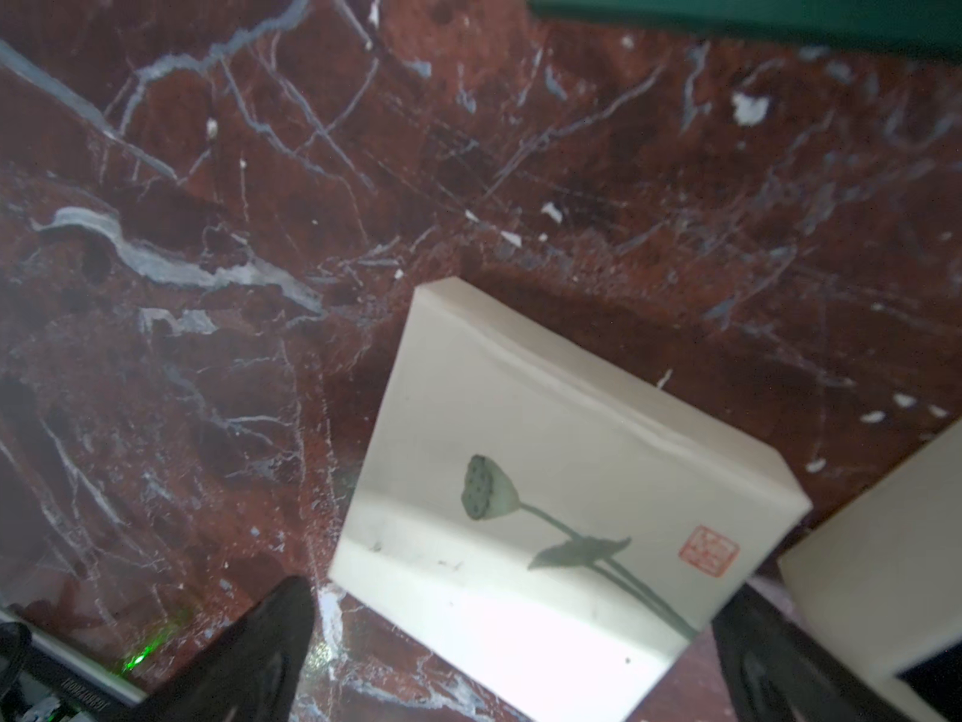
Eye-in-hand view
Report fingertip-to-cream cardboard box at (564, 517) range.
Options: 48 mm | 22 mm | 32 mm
22 mm

